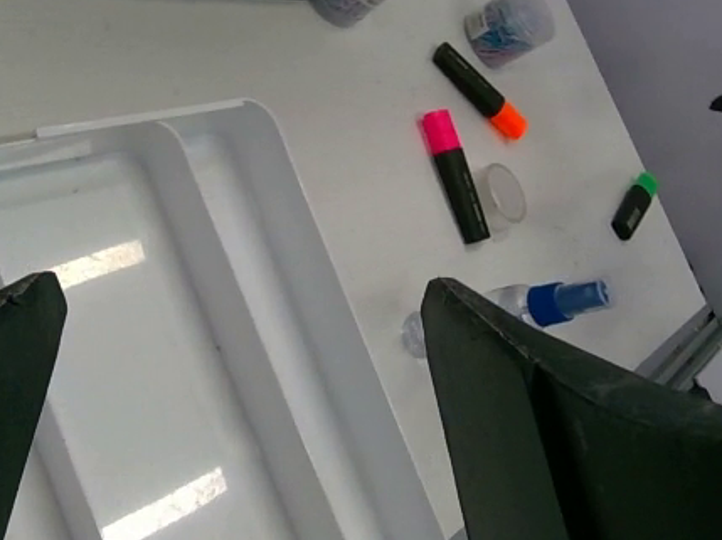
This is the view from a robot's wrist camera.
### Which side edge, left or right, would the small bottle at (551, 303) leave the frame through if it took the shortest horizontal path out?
right

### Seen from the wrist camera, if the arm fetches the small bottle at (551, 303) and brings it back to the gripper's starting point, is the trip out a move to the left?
no

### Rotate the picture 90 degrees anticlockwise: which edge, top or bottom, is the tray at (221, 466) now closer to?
bottom

